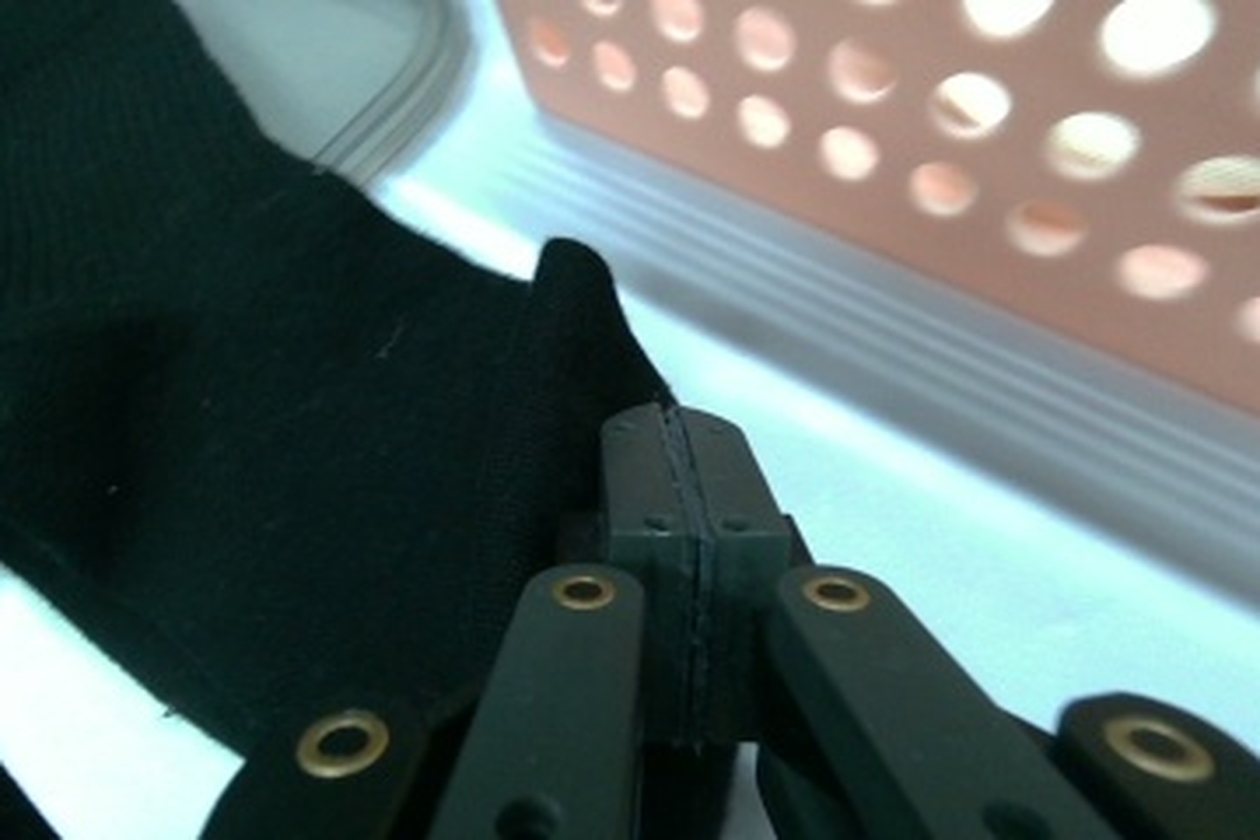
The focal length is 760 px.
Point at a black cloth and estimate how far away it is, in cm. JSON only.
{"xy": [250, 418], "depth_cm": 11.3}
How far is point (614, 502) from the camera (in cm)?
8.1
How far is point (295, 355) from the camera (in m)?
0.120
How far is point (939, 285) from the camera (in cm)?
12.8
